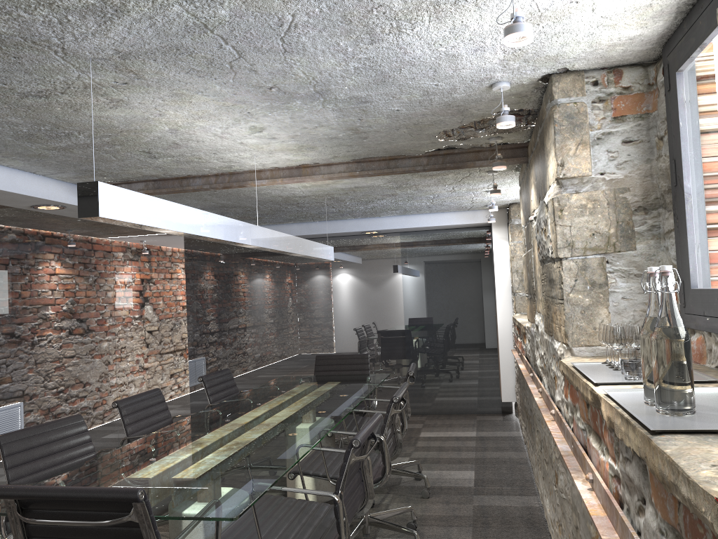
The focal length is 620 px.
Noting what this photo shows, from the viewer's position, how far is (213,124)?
2834mm

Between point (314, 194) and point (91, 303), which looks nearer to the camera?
point (314, 194)

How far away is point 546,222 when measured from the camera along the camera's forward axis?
2.65 metres

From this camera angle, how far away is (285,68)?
218 centimetres

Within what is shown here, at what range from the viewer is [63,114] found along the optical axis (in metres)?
2.58

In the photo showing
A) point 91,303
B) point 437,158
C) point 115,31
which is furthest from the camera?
point 91,303

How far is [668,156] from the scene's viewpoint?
2.18m

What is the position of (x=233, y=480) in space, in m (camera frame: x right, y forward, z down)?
(-0.45, 2.21, 0.75)

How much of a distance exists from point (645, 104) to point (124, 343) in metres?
5.23

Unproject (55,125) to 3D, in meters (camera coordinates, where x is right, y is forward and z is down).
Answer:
(-1.33, 2.73, -0.63)

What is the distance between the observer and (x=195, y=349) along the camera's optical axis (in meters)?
7.36

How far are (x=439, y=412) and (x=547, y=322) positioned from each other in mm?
4013

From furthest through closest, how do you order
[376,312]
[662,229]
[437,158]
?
[376,312] → [437,158] → [662,229]

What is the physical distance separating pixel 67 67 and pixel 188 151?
48.7 inches

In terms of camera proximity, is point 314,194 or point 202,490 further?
point 314,194

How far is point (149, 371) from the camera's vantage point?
6.50m

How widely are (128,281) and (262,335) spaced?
1.67 m

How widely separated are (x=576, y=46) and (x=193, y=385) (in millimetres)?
6256

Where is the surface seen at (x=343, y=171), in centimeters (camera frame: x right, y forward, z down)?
(-10, 379, -60)

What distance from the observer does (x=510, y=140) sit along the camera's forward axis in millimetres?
3431

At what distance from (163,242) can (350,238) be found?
209 cm

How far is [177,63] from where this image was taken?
2091 millimetres

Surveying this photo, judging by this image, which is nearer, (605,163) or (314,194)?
(605,163)
